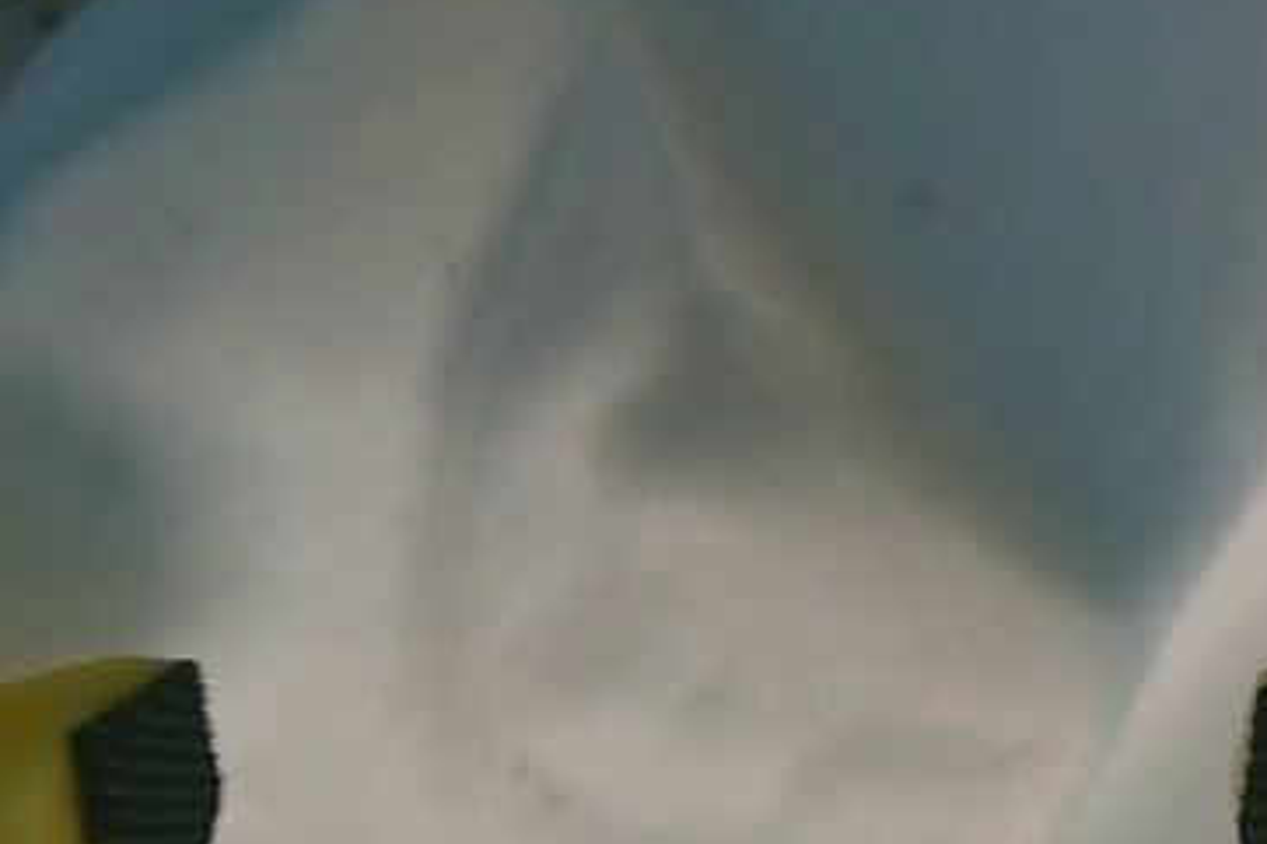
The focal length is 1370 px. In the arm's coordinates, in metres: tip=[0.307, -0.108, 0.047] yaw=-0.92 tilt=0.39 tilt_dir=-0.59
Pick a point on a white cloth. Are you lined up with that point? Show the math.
White cloth: pixel (684, 330)
Going straight down, the gripper lands at: (582, 491)
Offset right in the picture ~ 0.009 m
Offset up in the picture ~ 0.016 m
Picture right, in the arm's axes = (cos(yaw), sin(yaw)) = (cos(-0.92), sin(-0.92)) = (0.606, -0.796)
Picture up, in the arm's axes = (-sin(yaw), cos(yaw)) = (0.796, 0.606)
Move = offset right * picture right + offset up * picture up = 0.009 * (0.606, -0.796) + 0.016 * (0.796, 0.606) = (0.018, 0.003) m
Target = tip + move = (0.307, -0.108) + (0.018, 0.003) = (0.325, -0.105) m
Length of the move = sqrt(0.018**2 + 0.003**2) = 0.018 m
Lined up (within 0.02 m)? 0.018 < 0.02, so yes
